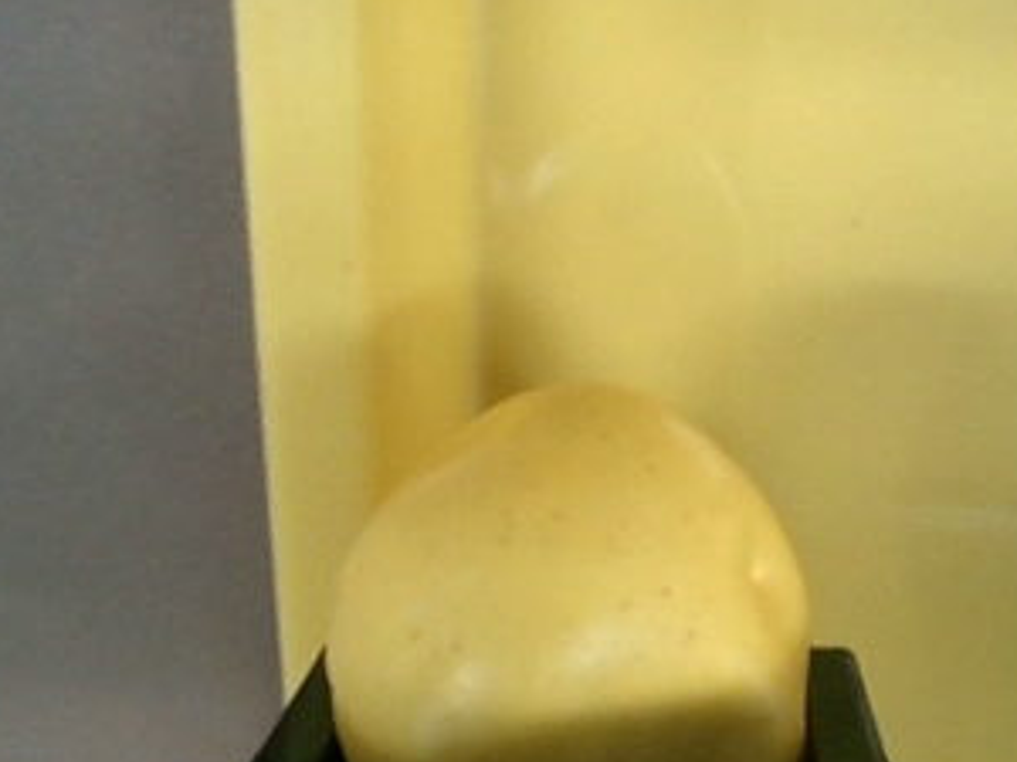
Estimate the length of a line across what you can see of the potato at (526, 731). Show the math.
True size ≈ 4.5 cm
Opposite edges: (337, 725), (801, 741)
Size in the image = √((801 - 337)² + (741 - 725)²) = 464 px
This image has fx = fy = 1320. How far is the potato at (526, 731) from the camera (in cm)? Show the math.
Depth = focal length · true size / size in the image = 1320 · 4.5 / 464 = 12.8 cm
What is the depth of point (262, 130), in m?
0.165
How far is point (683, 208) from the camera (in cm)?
18.0
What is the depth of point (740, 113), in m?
0.176
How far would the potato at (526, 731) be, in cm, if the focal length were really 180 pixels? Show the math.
Depth = focal length · true size / size in the image = 180 · 4.5 / 464 = 1.7 cm
